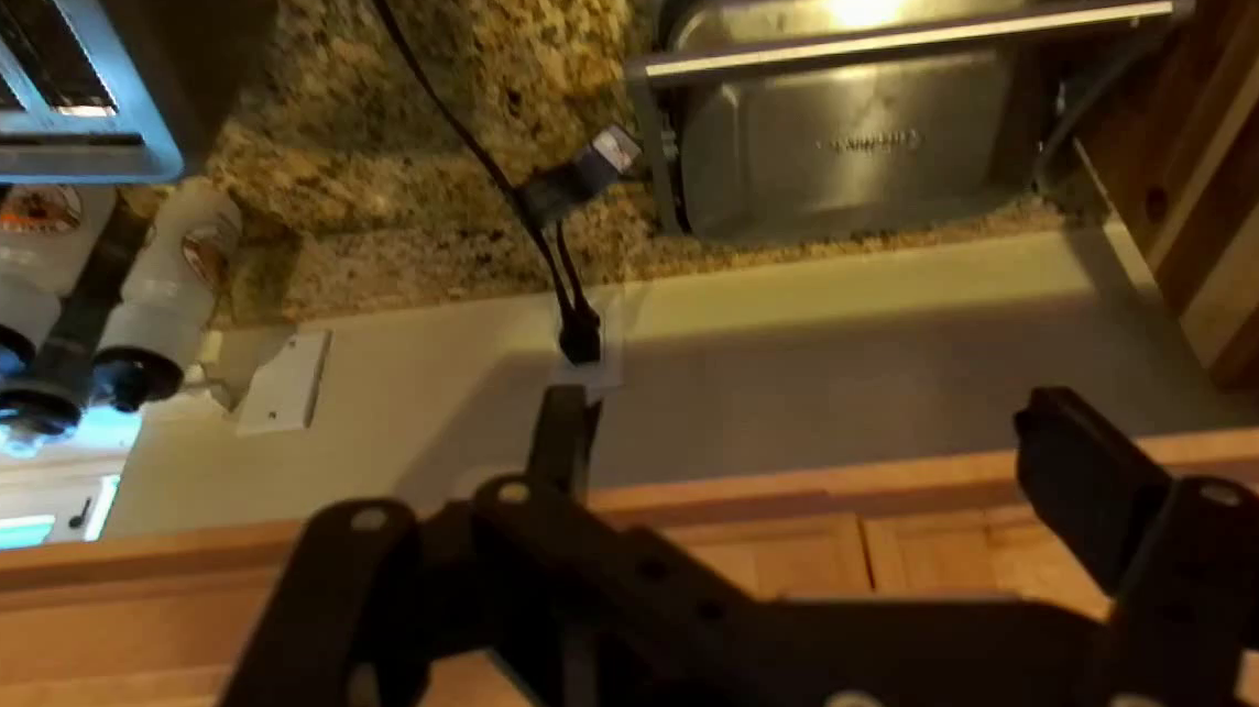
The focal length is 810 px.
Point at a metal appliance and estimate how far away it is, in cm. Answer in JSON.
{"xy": [855, 107], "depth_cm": 57.8}
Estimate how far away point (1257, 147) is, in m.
0.498
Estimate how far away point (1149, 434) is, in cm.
64.0
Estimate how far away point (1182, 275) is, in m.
0.599
